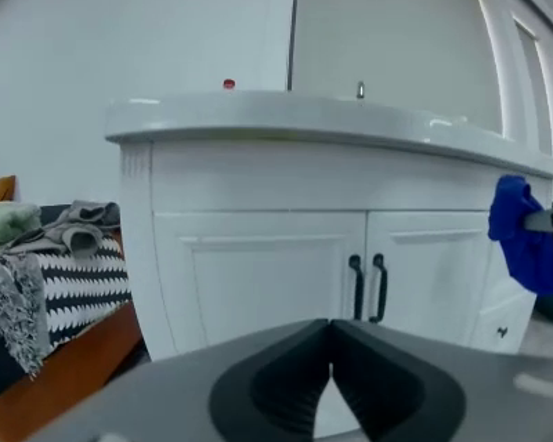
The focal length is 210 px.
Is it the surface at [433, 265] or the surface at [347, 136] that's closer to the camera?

The surface at [347, 136]

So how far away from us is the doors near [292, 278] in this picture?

~28.2cm

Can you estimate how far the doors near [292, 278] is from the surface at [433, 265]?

~23.9cm

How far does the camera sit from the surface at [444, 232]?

~27.5cm

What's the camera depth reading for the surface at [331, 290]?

~28.4cm

